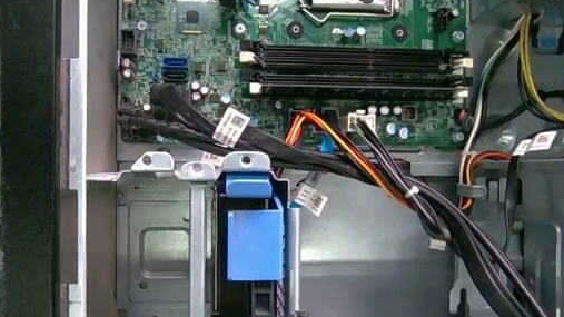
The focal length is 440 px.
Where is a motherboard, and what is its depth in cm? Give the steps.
Pixel: (278, 7)
Endpoints: (120, 22), (466, 22)
Size in pixels = 466 − 120 = 346 px
Physical size ≈ 24.4 cm
Distance = focal length × physical size / size in pixels = 440 × 24.4 / 346 = 31.0 cm
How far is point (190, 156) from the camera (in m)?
0.306
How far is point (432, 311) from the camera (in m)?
0.332
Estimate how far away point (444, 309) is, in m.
0.333
